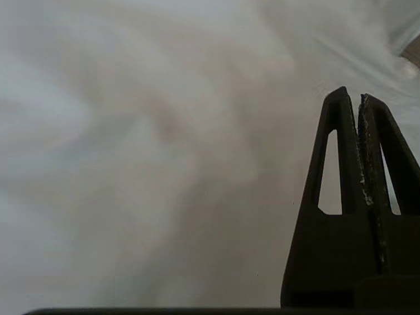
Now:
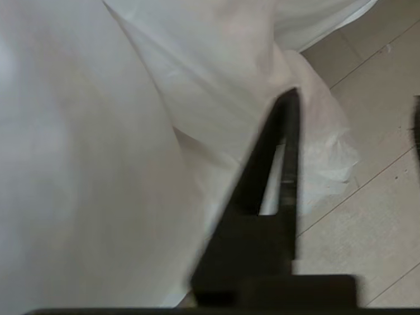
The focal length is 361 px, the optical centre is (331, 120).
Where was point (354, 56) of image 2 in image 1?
out of view
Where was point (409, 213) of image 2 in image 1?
out of view
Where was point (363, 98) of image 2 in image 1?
out of view
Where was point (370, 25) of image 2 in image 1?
out of view
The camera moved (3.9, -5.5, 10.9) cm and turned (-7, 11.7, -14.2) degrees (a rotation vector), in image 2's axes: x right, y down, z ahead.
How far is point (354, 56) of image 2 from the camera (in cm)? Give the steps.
Match in image 1: out of view, so can't triangulate
Depth ~ 72.8 cm
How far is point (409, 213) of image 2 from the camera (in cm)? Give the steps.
Match in image 1: out of view, so can't triangulate
Depth ~ 75.9 cm
